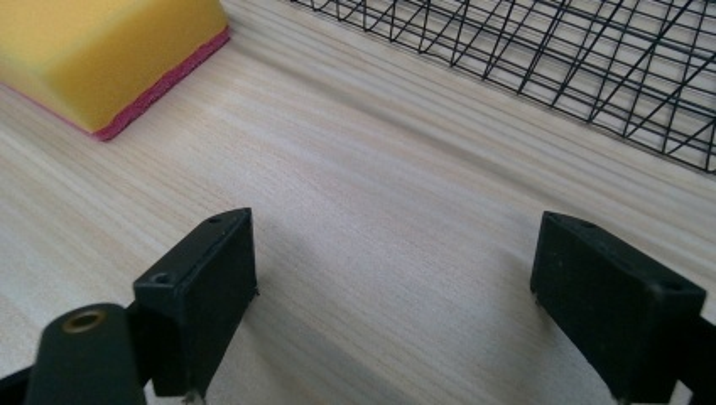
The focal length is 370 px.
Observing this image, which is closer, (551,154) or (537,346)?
(537,346)

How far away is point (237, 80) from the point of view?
0.468 feet

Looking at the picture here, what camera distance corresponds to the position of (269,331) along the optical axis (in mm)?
97

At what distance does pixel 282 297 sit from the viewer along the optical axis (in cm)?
10.2

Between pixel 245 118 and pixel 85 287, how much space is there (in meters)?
0.072

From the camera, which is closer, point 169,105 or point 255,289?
point 255,289

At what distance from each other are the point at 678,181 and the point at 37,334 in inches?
7.67

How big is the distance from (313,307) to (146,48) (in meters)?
0.104

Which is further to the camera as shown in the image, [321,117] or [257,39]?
[257,39]

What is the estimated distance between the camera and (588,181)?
0.118 metres

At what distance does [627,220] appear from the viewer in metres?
0.111

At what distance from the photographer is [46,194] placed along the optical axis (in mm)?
118

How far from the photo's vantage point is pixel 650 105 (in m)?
0.134

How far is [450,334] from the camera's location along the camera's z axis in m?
0.096

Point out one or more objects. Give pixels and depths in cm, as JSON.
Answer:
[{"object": "underside", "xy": [159, 88], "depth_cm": 13.5}]

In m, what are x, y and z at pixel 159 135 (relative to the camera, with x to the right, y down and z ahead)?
(-0.070, -0.024, 0.129)

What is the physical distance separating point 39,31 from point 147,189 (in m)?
0.056

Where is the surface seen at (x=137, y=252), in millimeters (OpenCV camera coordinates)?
(-65, 14, 108)
